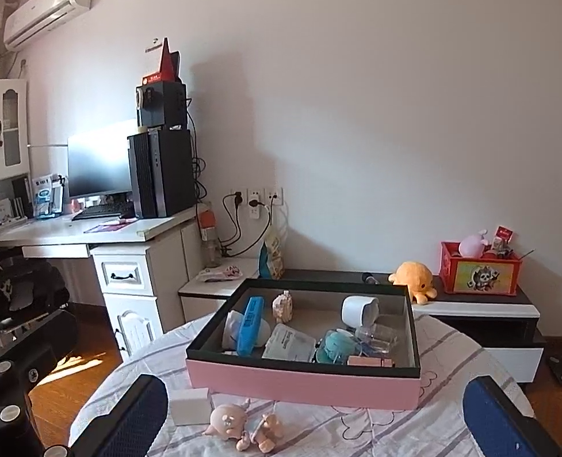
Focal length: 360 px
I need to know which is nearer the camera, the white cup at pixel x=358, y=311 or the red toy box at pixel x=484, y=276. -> the white cup
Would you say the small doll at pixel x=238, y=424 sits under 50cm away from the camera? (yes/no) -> yes
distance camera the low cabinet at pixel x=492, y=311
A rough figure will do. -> 116cm
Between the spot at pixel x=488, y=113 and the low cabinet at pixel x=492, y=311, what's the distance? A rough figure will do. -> 87cm
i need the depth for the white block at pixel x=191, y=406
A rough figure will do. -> 35cm
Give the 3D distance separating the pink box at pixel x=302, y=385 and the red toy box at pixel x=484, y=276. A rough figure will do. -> 121cm
